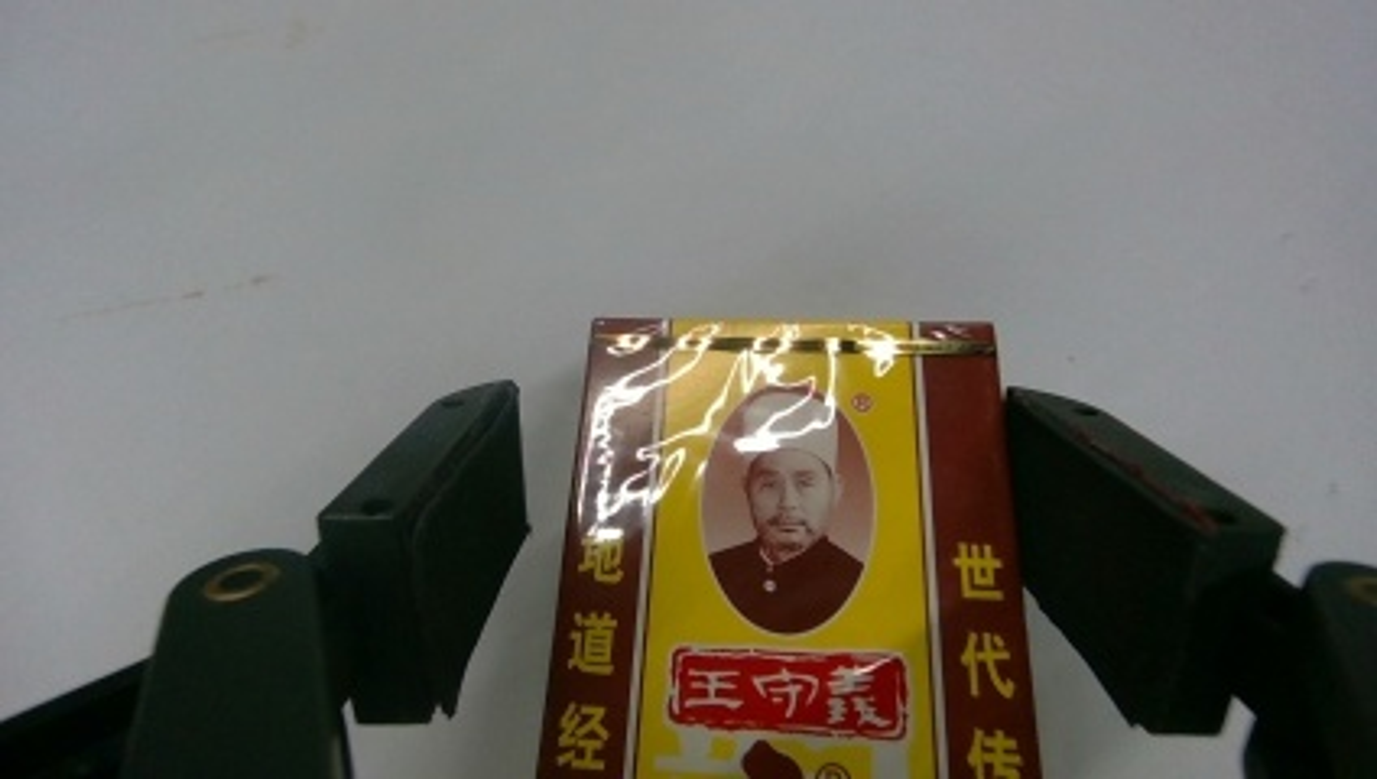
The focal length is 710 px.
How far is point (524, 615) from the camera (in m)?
0.114
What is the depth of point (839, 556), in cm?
9.0
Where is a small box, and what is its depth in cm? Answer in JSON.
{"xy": [790, 637], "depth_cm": 8.7}
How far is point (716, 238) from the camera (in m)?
0.138
